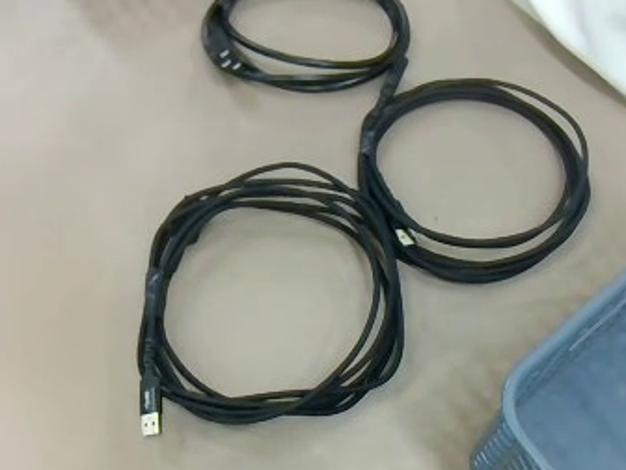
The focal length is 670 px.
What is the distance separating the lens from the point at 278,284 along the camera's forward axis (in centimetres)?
42.9

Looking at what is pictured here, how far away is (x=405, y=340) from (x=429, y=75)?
0.722ft

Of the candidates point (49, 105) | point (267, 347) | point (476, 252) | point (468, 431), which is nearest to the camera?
point (468, 431)

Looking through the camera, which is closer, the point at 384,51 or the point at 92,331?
the point at 92,331

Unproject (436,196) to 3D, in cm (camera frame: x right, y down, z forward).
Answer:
(8.5, -2.7, 46.0)

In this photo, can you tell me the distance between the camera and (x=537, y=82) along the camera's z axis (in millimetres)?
513

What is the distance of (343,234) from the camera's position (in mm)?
446

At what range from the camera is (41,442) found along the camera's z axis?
0.380 meters

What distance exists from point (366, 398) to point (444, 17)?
1.091 feet

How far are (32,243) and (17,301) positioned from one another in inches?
1.72

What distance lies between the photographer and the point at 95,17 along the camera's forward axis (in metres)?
0.554

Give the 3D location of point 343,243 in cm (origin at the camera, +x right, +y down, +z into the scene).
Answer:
(2.0, 0.5, 44.3)

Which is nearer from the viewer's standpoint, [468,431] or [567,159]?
[468,431]

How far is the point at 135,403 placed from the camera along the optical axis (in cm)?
39.2

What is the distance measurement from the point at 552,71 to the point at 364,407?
0.317 metres

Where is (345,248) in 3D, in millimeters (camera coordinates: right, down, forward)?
(21, 9, 441)

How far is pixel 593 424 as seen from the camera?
378 mm

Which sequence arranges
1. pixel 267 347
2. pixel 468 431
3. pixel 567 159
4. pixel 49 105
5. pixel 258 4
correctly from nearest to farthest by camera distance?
1. pixel 468 431
2. pixel 267 347
3. pixel 567 159
4. pixel 49 105
5. pixel 258 4

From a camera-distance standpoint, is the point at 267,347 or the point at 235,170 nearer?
the point at 267,347

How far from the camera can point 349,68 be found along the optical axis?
501 millimetres

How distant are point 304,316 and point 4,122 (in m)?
0.295

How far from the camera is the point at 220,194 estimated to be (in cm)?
44.0

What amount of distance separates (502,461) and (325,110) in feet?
0.951
